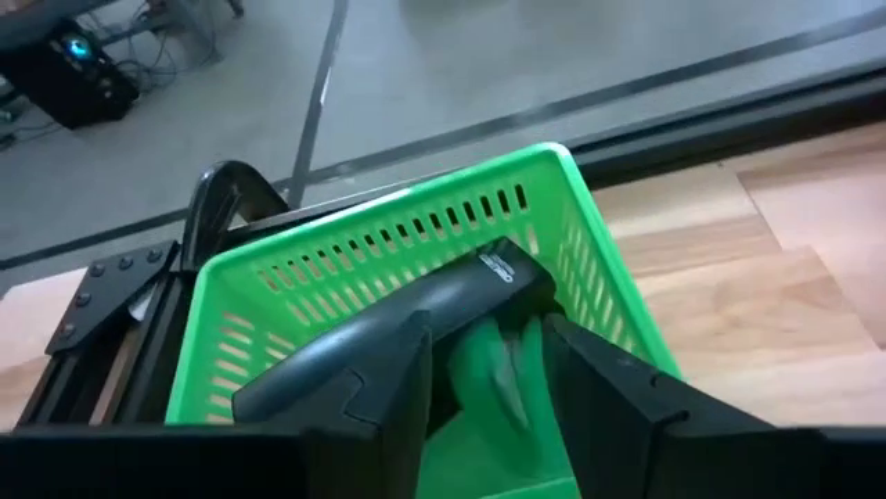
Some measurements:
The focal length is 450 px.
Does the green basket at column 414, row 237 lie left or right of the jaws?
Left
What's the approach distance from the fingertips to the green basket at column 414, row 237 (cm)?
6.4 cm
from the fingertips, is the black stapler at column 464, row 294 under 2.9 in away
Yes
